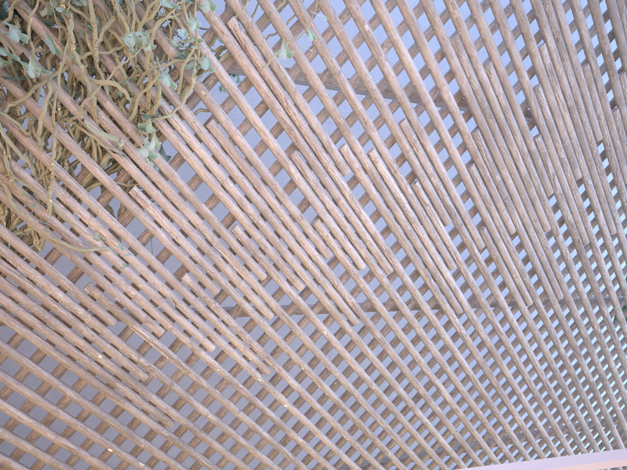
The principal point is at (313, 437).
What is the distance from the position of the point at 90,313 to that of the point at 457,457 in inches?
71.9

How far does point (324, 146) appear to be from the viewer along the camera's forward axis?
1.73 meters

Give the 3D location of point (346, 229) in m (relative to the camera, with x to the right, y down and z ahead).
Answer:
(0.12, -0.77, 1.87)

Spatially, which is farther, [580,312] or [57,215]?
[580,312]

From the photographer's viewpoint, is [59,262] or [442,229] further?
[59,262]

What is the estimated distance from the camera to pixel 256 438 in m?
3.57

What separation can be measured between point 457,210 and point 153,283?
1.26 metres

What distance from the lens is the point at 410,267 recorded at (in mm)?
3410

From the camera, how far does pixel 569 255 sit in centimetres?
238

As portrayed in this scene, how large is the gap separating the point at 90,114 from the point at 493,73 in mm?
1437

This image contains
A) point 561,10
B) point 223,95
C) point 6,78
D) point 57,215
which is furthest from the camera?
point 223,95

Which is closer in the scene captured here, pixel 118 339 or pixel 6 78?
pixel 6 78

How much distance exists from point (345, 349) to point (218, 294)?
561 mm

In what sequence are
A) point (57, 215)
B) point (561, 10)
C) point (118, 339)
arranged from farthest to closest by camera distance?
point (561, 10)
point (118, 339)
point (57, 215)

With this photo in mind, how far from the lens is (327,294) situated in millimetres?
2014

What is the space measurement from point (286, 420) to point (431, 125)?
1.27 meters

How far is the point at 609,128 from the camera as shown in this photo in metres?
2.20

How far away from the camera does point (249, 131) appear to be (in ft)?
9.13

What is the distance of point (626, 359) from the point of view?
2.89 m

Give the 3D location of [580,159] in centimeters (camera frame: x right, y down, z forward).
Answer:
(116, -121, 219)

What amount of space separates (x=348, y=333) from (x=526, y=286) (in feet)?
3.12

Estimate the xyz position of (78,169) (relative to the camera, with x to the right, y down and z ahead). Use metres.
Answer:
(-1.22, -1.39, 2.61)

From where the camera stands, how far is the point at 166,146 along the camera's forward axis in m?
2.69
